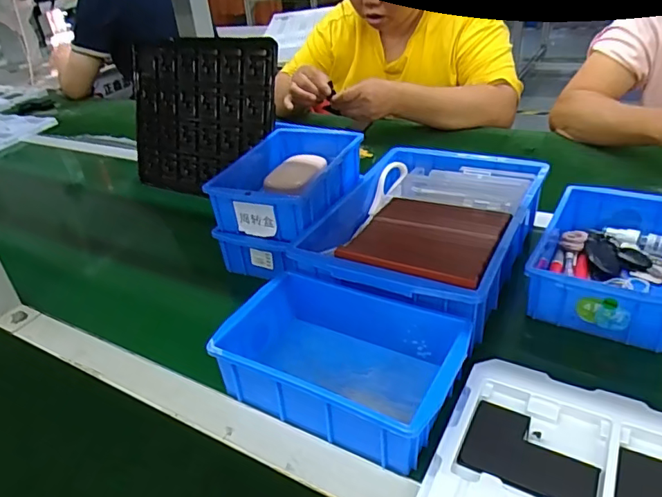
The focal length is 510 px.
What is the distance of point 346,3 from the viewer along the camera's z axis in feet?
3.926

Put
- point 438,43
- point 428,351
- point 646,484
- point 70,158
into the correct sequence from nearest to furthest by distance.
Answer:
point 646,484 → point 428,351 → point 438,43 → point 70,158

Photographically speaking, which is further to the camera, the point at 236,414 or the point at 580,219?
the point at 580,219

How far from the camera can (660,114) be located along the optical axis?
764mm

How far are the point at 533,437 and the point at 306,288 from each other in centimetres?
24.9

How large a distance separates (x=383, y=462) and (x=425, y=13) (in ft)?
3.411

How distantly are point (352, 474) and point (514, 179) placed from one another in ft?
1.331

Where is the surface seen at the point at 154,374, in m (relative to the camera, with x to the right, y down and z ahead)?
(-0.180, 0.129, 0.511)

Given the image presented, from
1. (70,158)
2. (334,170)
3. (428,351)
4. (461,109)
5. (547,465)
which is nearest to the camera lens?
(547,465)

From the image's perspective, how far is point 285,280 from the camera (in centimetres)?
54.1

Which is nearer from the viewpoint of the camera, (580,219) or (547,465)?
(547,465)

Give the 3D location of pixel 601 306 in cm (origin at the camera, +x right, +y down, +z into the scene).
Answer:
(25.1, 5.4, 50.1)

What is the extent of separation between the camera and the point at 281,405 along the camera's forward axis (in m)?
0.445

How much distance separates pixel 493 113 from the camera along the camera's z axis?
1.037 m

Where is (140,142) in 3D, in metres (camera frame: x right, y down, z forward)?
(-0.370, -0.207, 0.972)

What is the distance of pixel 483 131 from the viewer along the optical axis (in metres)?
1.012

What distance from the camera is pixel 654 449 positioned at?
399 millimetres

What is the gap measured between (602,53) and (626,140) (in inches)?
8.83

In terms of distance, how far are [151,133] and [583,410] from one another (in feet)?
2.667

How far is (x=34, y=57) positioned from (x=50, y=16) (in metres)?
0.213

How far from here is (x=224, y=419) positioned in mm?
460

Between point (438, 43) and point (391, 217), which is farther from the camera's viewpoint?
point (438, 43)

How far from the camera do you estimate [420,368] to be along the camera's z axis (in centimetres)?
49.1
